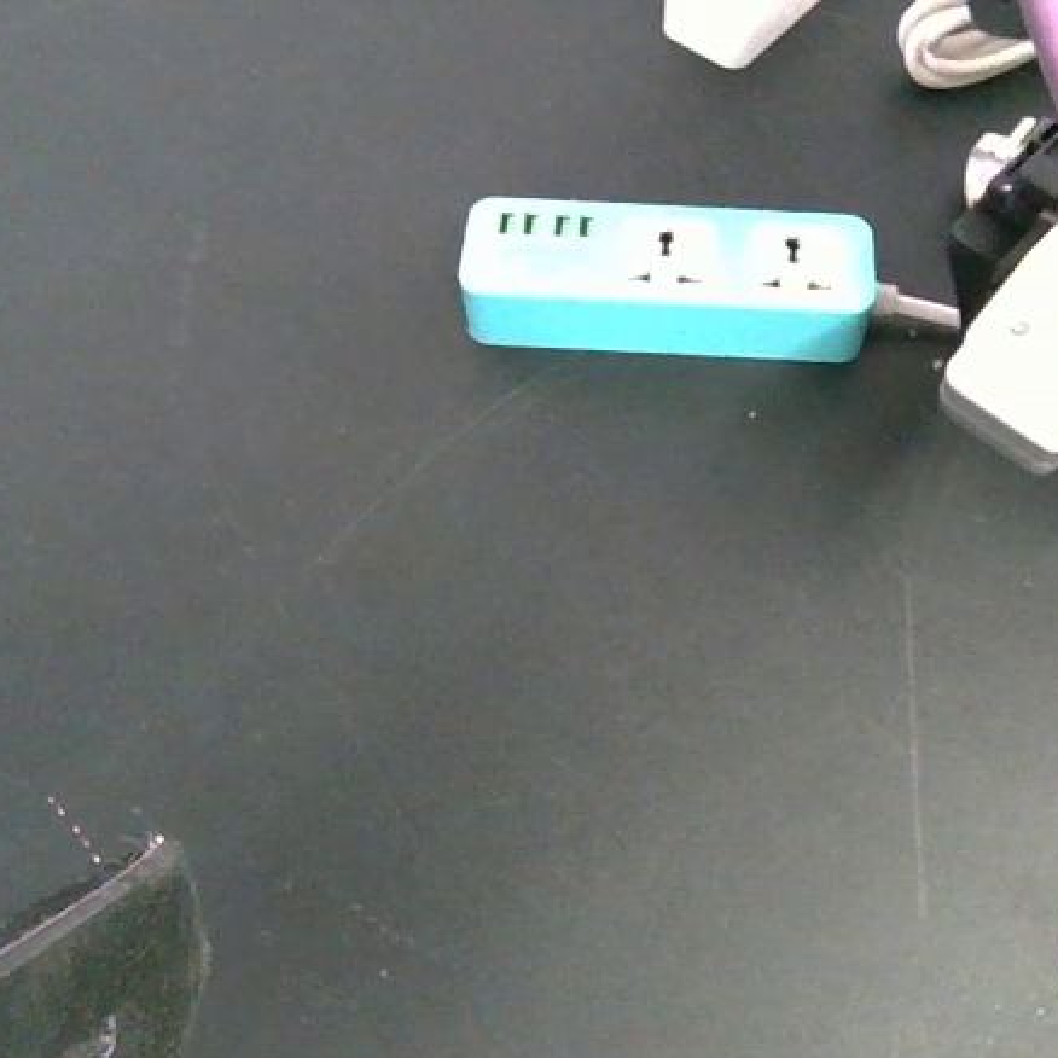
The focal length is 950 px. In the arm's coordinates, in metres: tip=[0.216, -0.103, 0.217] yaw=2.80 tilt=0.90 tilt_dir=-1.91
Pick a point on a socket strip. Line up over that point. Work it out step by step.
Socket strip: pixel (561, 276)
Spot straight below the gripper: (639, 999)
Offset right in the picture ≈ -0.031 m
Offset up in the picture ≈ 0.247 m
Picture right, in the arm's axes = (cos(yaw), sin(yaw)) = (cos(2.80), sin(2.80)) = (-0.942, 0.335)
Picture up, in the arm's axes = (-sin(yaw), cos(yaw)) = (-0.335, -0.942)
Move = offset right × picture right + offset up × picture up = -0.031 × (-0.942, 0.335) + 0.247 × (-0.335, -0.942) = (-0.054, -0.243) m
Goal = tip + move = (0.216, -0.103) + (-0.054, -0.243) = (0.162, -0.346) m
Distance to move = √((-0.054)² + (-0.243)²) = 0.249 m
Already lined up (within 0.02 m)? 0.249 ≥ 0.02, so no
